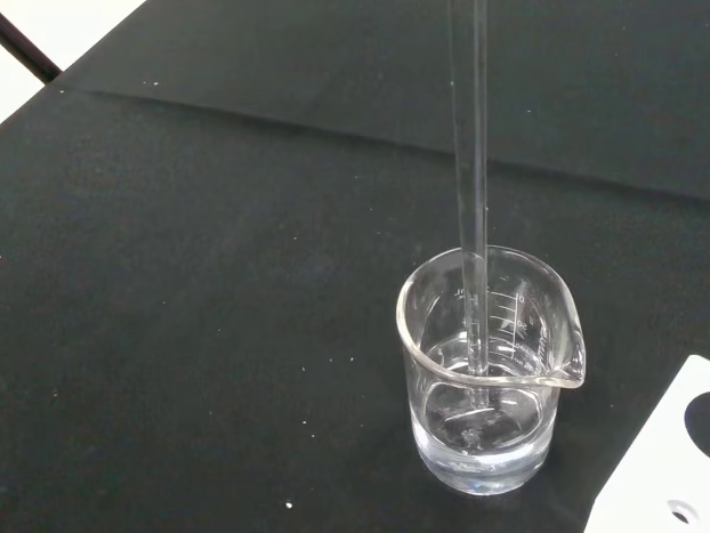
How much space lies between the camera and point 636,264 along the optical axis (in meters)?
0.401

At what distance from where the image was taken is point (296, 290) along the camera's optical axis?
1.363ft

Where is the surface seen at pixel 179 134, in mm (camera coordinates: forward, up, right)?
(531, 100, -132)

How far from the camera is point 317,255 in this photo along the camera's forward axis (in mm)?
432

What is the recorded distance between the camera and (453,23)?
593 millimetres

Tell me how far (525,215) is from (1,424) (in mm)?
322

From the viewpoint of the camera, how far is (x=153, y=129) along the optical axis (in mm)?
538

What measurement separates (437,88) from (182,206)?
212 mm

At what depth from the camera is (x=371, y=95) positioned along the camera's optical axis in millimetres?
538

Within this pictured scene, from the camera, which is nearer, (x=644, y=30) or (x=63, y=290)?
(x=63, y=290)

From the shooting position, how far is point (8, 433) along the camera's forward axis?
37.2 cm

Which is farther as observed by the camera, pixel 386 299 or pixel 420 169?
pixel 420 169

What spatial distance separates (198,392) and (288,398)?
0.164ft

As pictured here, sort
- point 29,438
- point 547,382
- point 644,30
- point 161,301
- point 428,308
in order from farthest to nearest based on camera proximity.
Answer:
1. point 644,30
2. point 161,301
3. point 29,438
4. point 428,308
5. point 547,382

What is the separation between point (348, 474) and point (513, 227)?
0.185 m

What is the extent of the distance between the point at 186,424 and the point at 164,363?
0.043 meters

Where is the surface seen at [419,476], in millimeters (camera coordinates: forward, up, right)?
(331, -99, 30)

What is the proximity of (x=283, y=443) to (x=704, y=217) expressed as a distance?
280mm

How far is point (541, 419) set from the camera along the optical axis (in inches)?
11.42

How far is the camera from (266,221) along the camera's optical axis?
0.457 m

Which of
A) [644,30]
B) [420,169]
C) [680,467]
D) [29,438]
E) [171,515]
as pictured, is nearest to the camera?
[680,467]

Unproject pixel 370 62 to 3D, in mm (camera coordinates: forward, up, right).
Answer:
(568, 166, 13)
